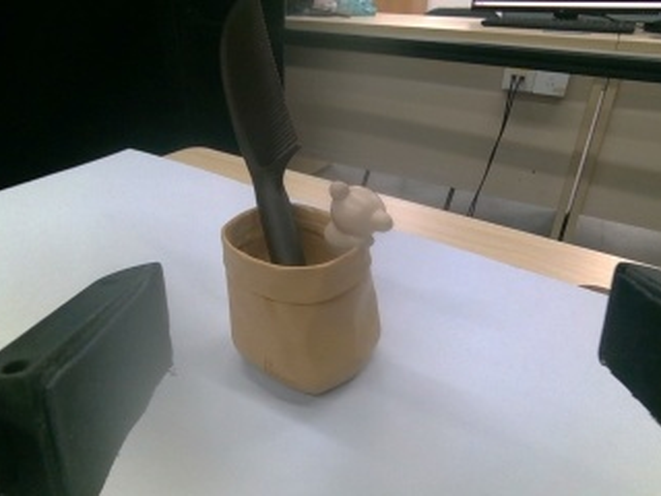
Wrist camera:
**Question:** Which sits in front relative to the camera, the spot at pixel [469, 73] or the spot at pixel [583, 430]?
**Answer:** the spot at pixel [583, 430]

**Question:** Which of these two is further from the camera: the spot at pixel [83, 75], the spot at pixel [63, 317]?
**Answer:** the spot at pixel [83, 75]

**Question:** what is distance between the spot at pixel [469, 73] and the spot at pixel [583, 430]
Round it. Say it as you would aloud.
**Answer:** one hundred thirty-one centimetres

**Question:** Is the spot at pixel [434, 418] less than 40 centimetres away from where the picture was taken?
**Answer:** yes

